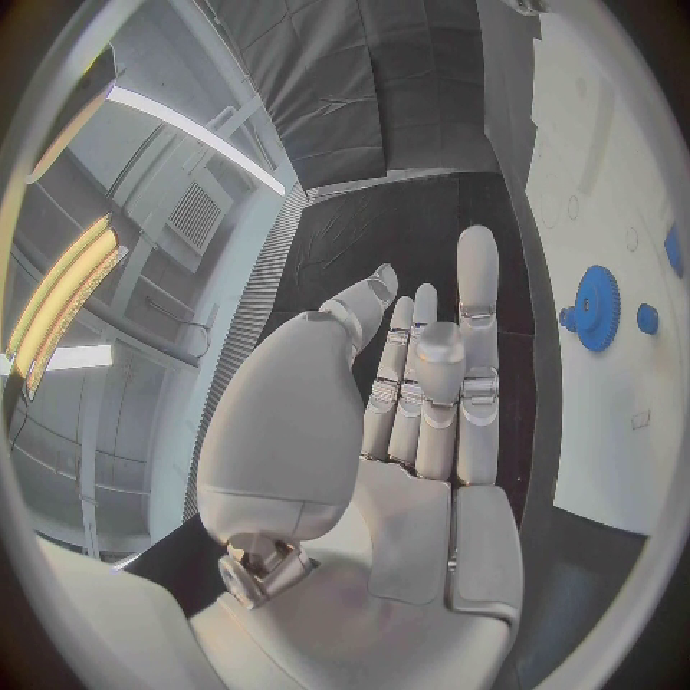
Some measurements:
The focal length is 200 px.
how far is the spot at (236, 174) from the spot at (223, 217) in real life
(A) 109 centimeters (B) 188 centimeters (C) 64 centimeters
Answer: C
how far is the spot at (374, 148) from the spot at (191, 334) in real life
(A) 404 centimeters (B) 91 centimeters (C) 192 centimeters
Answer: C
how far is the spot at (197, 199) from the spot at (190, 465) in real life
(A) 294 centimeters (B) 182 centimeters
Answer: B
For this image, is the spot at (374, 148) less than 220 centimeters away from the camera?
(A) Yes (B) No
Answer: A
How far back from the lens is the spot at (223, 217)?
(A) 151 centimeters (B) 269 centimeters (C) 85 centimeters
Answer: A
